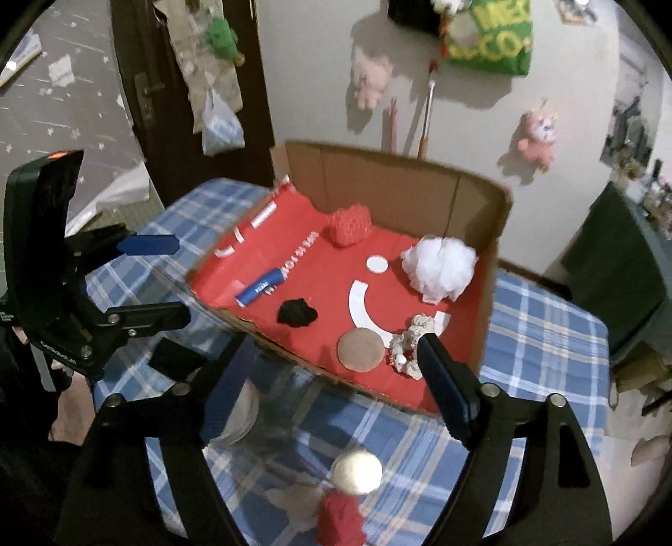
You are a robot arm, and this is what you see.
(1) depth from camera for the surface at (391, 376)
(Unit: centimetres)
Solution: approximately 26.2 cm
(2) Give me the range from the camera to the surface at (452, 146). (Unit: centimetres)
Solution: approximately 98.6 cm
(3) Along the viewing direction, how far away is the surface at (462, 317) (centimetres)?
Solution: approximately 29.7 cm
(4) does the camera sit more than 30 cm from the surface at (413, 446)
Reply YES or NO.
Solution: NO
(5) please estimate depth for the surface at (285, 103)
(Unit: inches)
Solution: approximately 49.6 in
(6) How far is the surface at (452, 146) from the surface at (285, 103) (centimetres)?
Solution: approximately 94.6 cm
